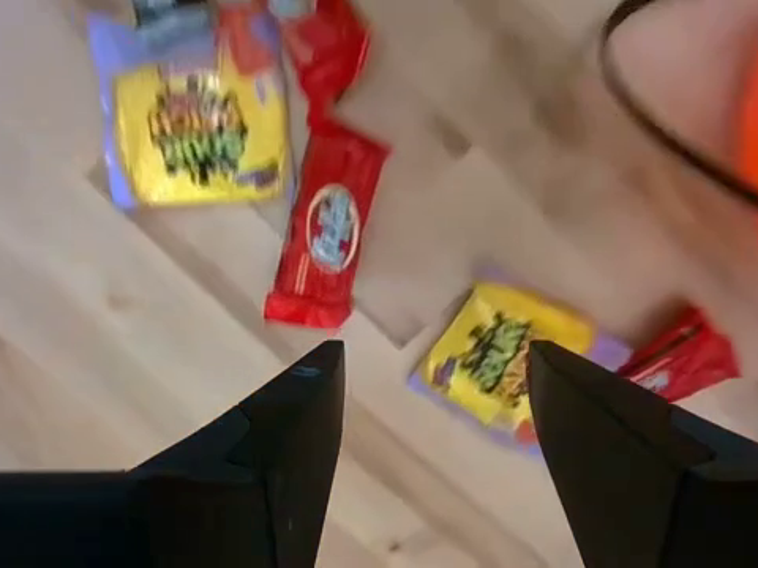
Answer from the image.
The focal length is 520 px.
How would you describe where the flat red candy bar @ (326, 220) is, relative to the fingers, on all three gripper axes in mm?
42 mm left, 4 mm up and 116 mm forward
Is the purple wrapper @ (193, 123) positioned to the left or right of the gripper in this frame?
left
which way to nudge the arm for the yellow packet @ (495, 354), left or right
right
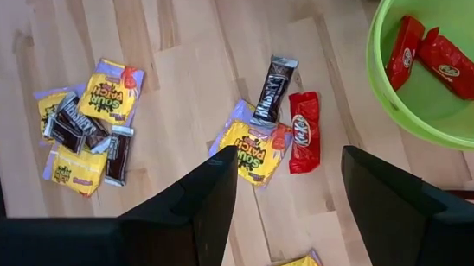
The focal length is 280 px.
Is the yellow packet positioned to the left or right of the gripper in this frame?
left
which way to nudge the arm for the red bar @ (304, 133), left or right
right
